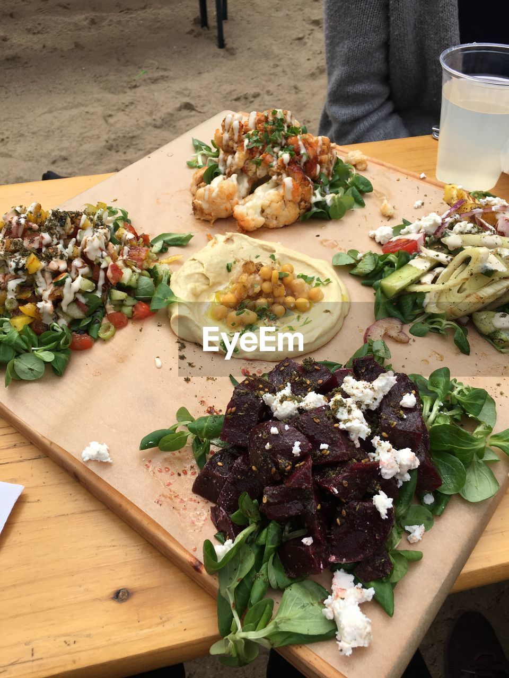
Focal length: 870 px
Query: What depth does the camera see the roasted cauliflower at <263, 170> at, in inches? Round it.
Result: 26 inches
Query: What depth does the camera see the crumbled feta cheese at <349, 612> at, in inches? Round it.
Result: 17 inches
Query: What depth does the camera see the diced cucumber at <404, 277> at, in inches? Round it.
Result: 23 inches
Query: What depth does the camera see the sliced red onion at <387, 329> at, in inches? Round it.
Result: 23 inches
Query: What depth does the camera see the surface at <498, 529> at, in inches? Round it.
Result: 19 inches
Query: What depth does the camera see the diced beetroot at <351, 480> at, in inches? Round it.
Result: 18 inches
